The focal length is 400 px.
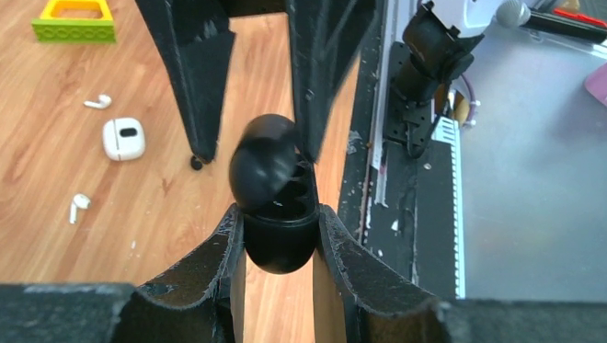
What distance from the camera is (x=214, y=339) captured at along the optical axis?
0.210 ft

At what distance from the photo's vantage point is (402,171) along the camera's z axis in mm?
541

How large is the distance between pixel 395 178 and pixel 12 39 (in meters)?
0.532

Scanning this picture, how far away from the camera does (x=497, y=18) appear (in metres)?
0.771

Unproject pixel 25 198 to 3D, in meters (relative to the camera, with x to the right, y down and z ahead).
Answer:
(-0.294, 0.028, 0.404)

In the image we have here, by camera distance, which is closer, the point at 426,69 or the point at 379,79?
the point at 426,69

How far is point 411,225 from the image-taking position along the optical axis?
0.504 meters

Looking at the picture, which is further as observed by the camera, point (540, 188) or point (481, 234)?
point (540, 188)

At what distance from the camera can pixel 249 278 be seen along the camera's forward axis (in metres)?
0.425

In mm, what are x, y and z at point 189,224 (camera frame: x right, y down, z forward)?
(-126, 59, 436)

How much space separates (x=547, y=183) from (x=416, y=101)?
0.750ft

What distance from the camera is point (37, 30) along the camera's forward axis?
1.601ft

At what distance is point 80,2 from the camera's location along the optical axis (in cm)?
53.3

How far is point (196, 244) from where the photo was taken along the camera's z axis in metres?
0.427

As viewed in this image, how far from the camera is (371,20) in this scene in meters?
0.176

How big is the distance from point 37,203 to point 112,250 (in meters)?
0.097

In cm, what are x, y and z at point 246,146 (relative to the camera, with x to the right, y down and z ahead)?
(-1.7, -0.8, 12.1)

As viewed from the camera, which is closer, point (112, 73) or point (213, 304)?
point (213, 304)

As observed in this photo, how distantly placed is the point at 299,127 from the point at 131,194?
35.2 centimetres

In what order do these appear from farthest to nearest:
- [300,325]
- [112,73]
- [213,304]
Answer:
[112,73]
[300,325]
[213,304]

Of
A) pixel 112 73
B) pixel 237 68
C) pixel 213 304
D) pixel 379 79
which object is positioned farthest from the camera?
pixel 379 79

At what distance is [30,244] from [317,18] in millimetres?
397

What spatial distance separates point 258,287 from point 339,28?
327 mm
